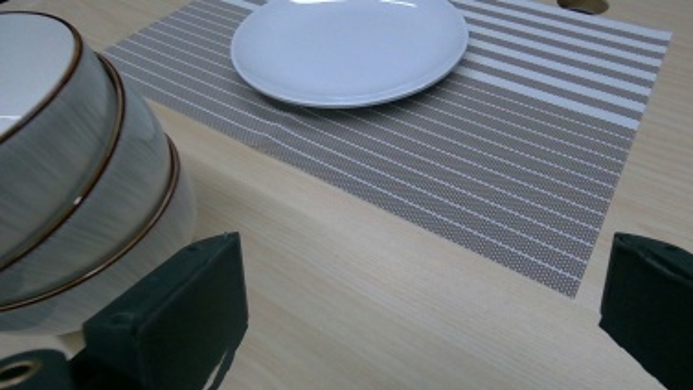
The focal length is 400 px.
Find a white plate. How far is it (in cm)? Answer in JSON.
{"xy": [322, 52], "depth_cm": 34.7}
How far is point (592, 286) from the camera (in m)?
0.21
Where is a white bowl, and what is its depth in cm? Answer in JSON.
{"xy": [52, 313], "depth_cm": 15.8}
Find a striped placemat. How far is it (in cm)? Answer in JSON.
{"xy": [488, 157], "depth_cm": 27.3}
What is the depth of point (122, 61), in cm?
36.1
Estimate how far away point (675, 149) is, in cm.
27.2
